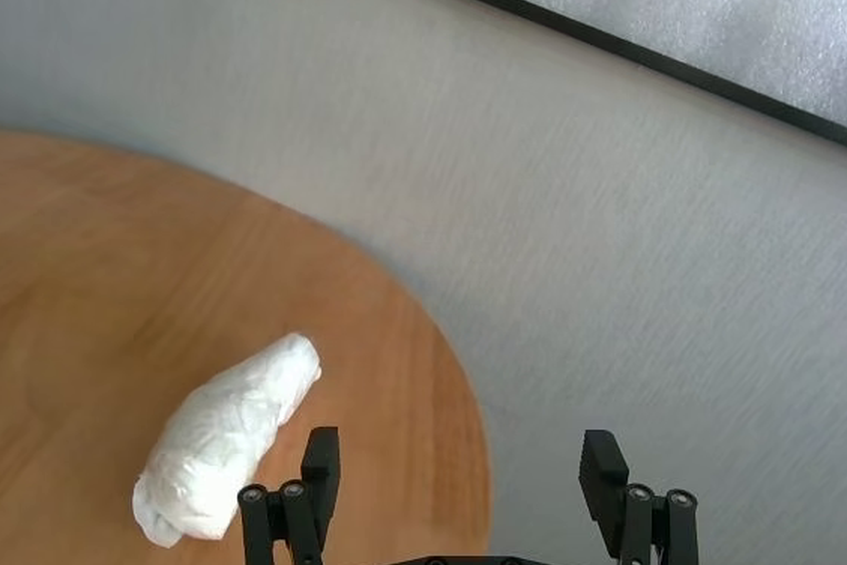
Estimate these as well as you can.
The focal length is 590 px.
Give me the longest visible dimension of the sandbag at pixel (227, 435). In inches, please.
Taking its longest dimension, the sandbag at pixel (227, 435) measures about 4.7 inches.
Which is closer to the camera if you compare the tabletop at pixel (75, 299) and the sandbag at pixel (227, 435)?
Of the tabletop at pixel (75, 299) and the sandbag at pixel (227, 435), nearest the camera position is the sandbag.
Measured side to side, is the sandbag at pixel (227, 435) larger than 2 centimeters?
yes
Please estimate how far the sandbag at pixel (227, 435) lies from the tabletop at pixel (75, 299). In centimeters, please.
The distance from the sandbag at pixel (227, 435) to the tabletop at pixel (75, 299) is 18.3 centimeters.
